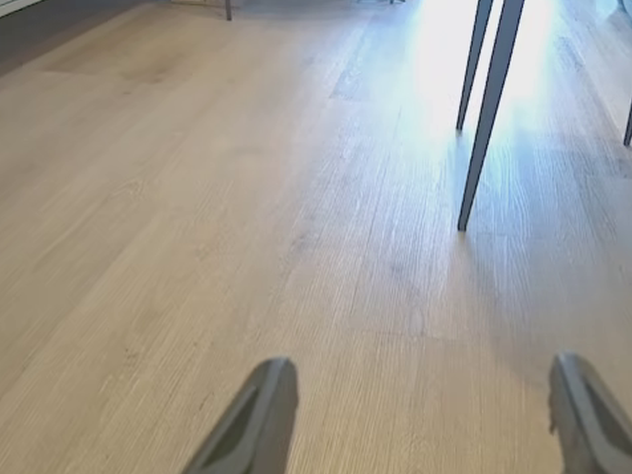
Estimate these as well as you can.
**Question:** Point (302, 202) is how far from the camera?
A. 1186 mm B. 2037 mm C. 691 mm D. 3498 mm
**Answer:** A

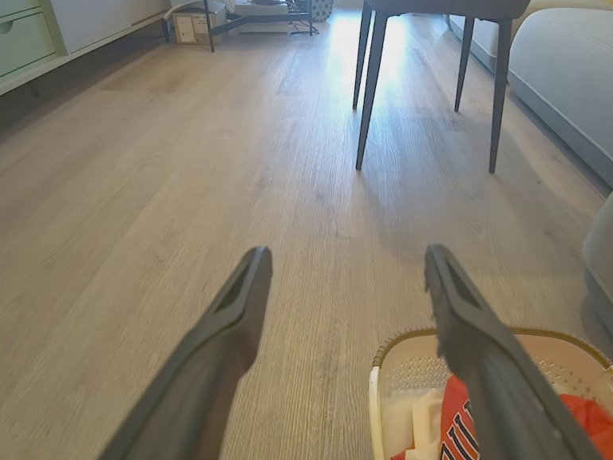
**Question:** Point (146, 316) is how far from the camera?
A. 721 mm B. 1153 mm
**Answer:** A

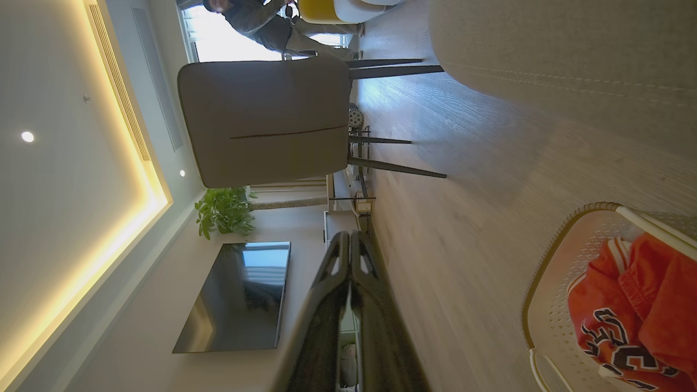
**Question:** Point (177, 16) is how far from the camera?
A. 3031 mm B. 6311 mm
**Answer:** A

